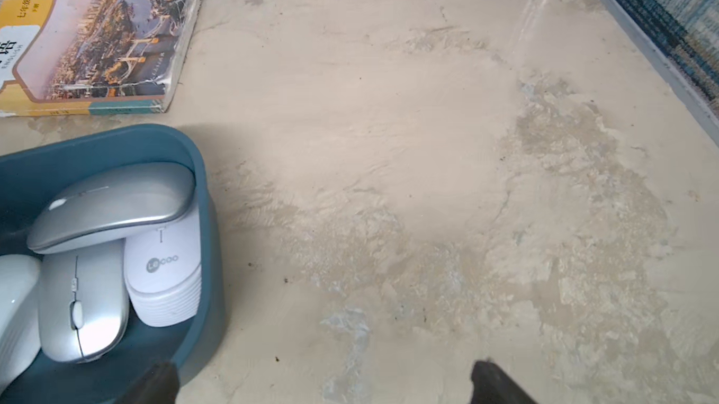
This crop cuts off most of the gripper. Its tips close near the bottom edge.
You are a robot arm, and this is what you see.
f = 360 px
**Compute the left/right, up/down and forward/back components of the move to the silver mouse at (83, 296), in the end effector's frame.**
left: 6.2 inches, down: 3.1 inches, forward: 4.5 inches

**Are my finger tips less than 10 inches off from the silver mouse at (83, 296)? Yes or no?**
yes

